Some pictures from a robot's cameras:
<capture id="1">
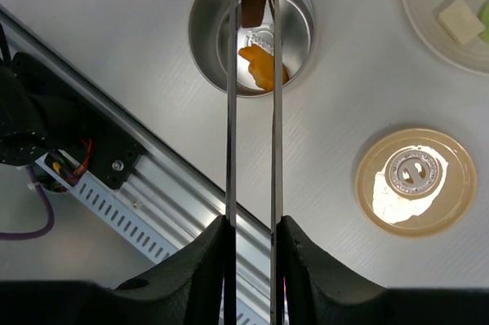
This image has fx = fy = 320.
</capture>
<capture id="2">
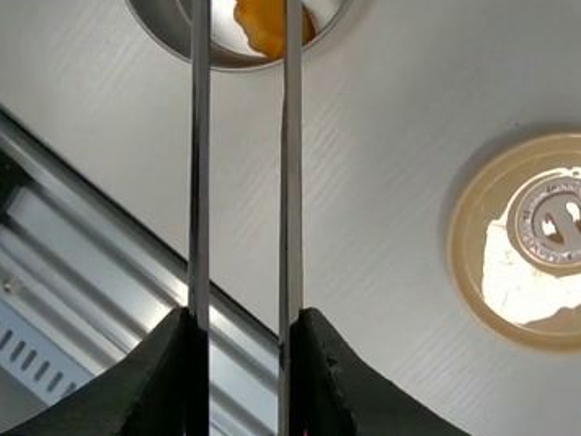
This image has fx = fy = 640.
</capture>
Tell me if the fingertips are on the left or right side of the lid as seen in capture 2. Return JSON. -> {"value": "left"}
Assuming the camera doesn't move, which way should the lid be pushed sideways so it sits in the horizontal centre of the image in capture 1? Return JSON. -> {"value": "left"}
